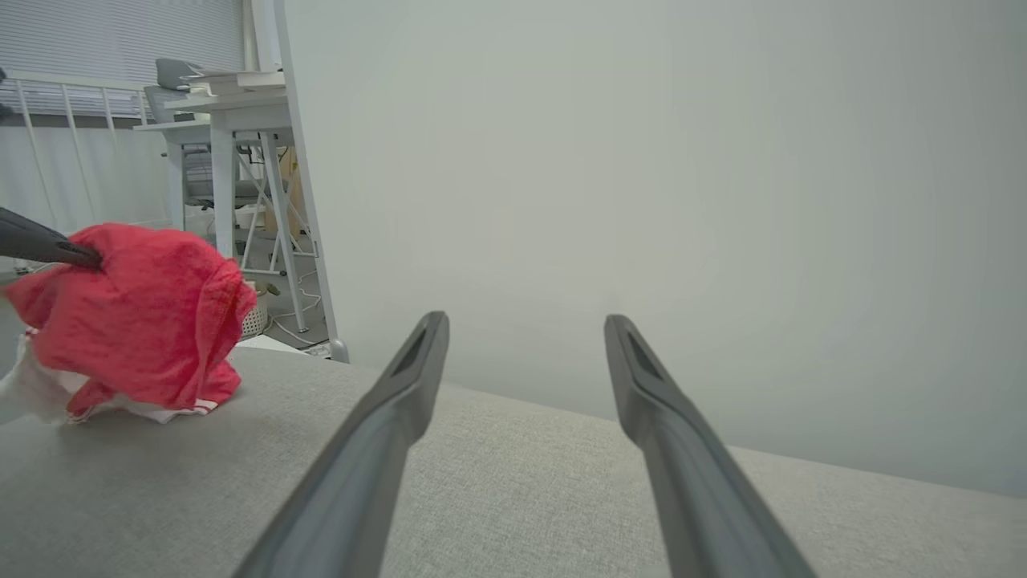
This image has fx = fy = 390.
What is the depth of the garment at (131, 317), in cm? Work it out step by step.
Physical size ≈ 12.4 cm
Endpoints: (123, 225), (140, 402)
Size in pixels = √((140 − 123)² + (402 − 225)²) = 178 px
Distance from the camera = focal length × physical size / size in pixels = 390 × 12.4 / 178 = 27.2 cm
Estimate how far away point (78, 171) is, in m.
2.232
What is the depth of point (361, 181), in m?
0.690
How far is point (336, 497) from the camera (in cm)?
6.1
